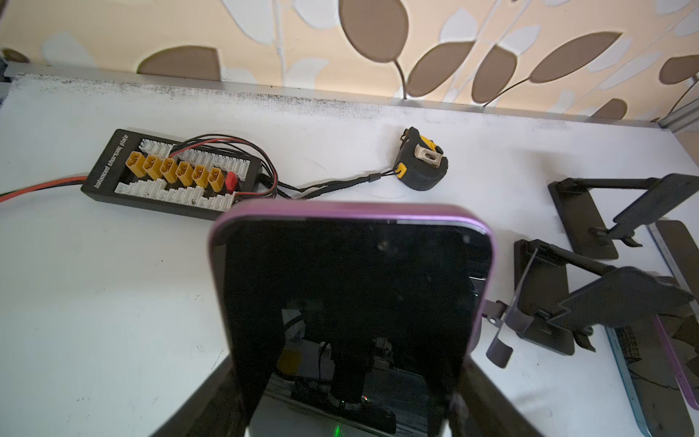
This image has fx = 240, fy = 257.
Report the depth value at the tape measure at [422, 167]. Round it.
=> About 29 centimetres.
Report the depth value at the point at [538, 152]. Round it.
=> About 41 centimetres.
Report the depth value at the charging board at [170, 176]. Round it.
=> About 23 centimetres.
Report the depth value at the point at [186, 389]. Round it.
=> About 19 centimetres.
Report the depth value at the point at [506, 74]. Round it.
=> About 39 centimetres.
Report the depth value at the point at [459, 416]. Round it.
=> About 8 centimetres.
